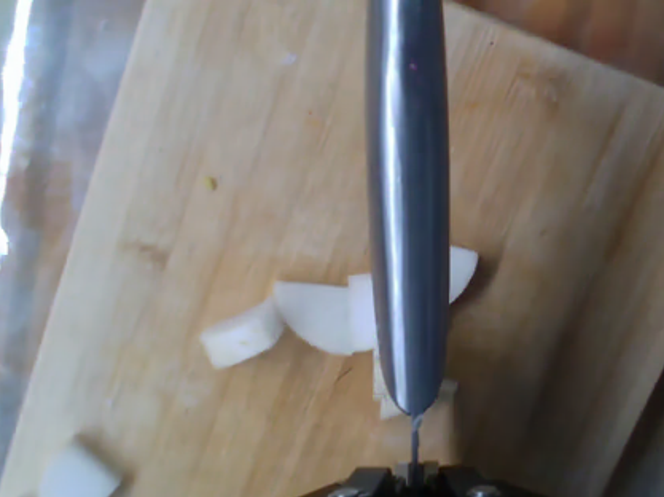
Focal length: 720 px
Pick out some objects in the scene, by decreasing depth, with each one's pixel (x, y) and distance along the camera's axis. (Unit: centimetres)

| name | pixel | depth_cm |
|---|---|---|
| white vegetable piece | [319, 314] | 27.2 |
| white vegetable piece | [233, 341] | 27.2 |
| white vegetable piece | [462, 262] | 27.1 |

